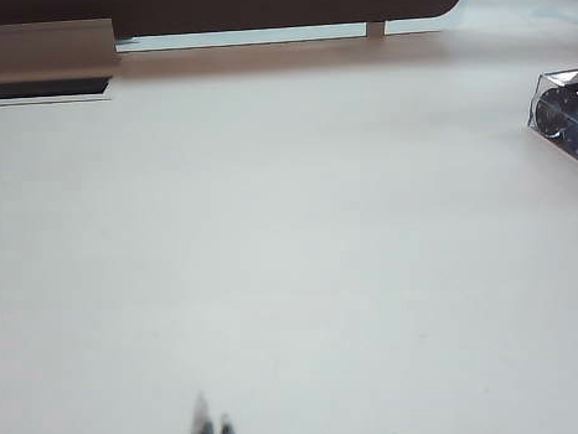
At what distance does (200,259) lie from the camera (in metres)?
0.36

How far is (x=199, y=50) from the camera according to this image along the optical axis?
71.8 cm

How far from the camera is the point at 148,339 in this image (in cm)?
30.7

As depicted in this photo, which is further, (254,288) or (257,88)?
(257,88)

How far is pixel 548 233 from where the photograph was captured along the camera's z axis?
0.38 m

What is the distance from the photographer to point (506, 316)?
0.31m

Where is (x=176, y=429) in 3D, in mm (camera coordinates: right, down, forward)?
(-52, 98, 259)

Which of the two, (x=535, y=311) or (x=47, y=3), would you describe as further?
(x=47, y=3)

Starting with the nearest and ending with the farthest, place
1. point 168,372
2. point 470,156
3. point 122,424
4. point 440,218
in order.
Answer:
point 122,424, point 168,372, point 440,218, point 470,156

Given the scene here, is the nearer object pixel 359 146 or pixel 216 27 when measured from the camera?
pixel 359 146

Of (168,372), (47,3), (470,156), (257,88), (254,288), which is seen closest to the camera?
(168,372)

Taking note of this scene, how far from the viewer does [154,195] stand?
1.415 feet

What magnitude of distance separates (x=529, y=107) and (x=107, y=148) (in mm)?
390

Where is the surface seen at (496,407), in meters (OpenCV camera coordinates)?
(0.096, 0.088, 0.266)

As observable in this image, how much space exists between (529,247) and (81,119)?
420mm

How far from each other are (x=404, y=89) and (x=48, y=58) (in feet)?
1.38

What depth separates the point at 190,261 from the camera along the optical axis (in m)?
0.36

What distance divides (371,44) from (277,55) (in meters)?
0.12

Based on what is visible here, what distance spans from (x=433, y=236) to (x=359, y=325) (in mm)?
98

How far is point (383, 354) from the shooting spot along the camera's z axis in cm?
29.4

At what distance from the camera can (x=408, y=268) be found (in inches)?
13.78

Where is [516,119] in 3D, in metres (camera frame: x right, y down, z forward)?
(0.203, -0.087, 0.515)
